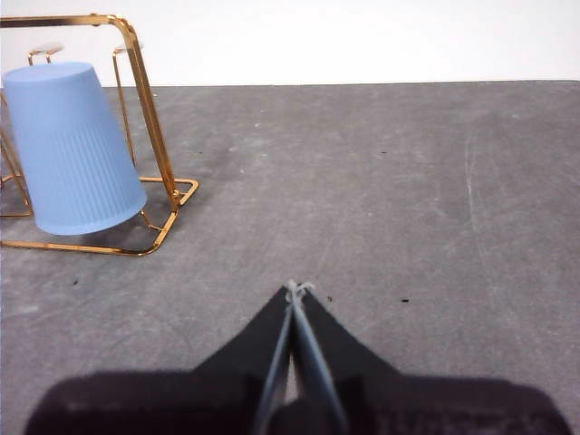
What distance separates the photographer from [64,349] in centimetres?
26.3

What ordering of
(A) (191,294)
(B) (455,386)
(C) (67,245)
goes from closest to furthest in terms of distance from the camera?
1. (B) (455,386)
2. (A) (191,294)
3. (C) (67,245)

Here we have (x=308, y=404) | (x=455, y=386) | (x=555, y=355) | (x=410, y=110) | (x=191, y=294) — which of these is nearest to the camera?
(x=455, y=386)

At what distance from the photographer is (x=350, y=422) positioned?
0.212 ft

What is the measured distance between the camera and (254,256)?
0.33 m

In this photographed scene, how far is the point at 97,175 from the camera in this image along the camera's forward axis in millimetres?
289

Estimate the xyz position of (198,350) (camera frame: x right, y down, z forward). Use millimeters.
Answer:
(-63, 85, 259)

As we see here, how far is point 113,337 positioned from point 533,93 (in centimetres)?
66.8

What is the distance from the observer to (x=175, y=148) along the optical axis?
0.52 meters

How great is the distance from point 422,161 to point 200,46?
1.536 feet

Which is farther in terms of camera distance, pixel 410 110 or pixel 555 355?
pixel 410 110

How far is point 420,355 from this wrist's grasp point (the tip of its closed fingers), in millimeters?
155

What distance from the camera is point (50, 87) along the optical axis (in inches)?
10.10

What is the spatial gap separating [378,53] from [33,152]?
0.58 m

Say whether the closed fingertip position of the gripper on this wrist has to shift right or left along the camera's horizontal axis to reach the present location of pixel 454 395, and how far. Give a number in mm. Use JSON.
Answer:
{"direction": "right", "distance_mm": 20}

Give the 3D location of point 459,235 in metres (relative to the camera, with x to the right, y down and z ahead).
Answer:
(0.136, 0.016, 0.346)

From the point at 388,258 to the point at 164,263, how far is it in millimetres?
180

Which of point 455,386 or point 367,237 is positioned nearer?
point 455,386

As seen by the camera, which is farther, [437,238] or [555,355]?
[437,238]

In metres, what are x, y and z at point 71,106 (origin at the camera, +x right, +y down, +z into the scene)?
(-0.147, -0.071, 0.266)

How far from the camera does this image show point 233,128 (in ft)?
1.88

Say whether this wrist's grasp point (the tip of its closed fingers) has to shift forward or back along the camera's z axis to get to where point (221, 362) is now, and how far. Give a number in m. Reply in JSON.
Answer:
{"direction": "back", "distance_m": 0.041}

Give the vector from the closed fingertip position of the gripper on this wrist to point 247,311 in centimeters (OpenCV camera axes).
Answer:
(-3.5, 3.7, 16.1)

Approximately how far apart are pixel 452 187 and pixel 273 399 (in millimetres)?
369

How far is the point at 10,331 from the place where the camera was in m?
0.28

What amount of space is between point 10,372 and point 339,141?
40.3 cm

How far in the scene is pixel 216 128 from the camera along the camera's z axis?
0.58 m
